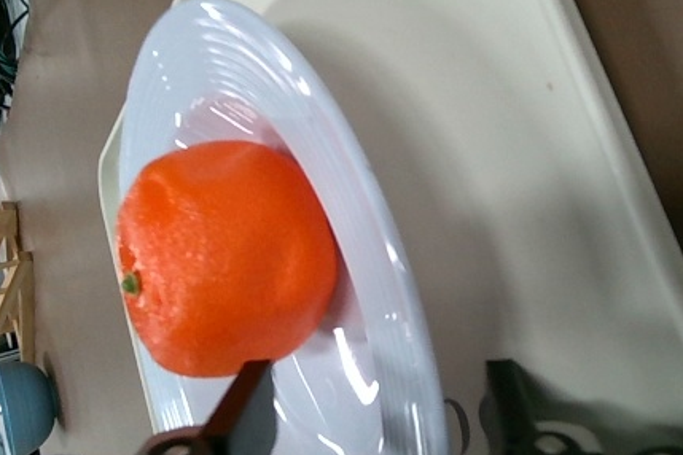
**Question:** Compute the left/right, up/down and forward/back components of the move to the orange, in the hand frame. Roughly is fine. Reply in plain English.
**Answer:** Travel 4cm to the left, 4cm up and 1cm forward.

